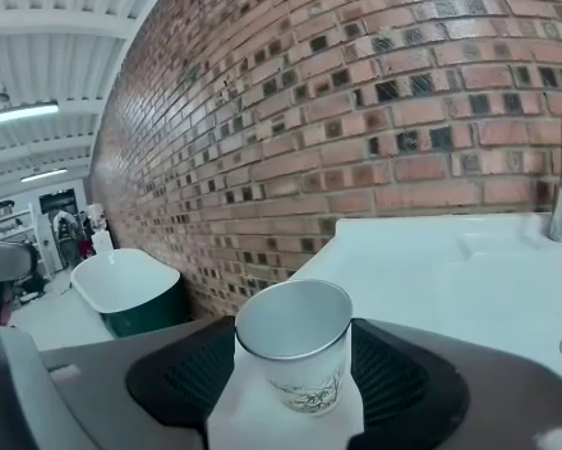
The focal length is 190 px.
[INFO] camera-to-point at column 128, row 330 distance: 35.8 inches
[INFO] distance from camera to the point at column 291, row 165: 20.9 inches
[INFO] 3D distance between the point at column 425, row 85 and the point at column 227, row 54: 25.4 inches
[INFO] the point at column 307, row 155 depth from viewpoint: 19.6 inches
